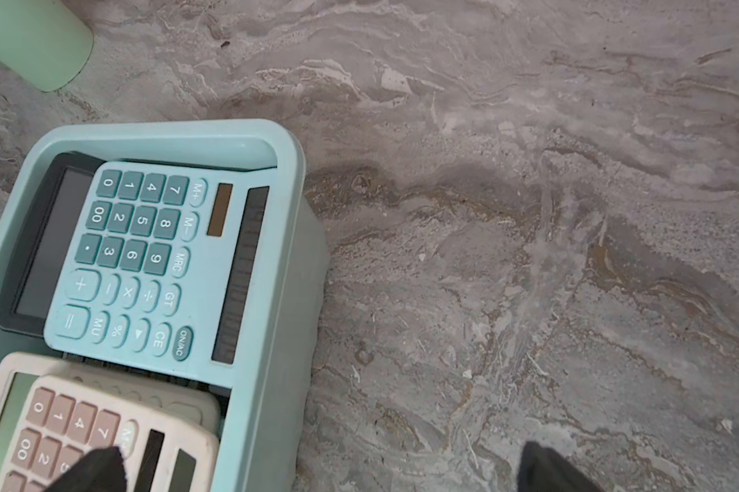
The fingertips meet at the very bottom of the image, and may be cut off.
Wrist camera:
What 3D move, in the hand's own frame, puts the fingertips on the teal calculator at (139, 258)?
It's 11.7 cm to the left, 4.8 cm down and 16.7 cm forward.

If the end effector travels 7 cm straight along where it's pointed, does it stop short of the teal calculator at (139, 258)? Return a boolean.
true

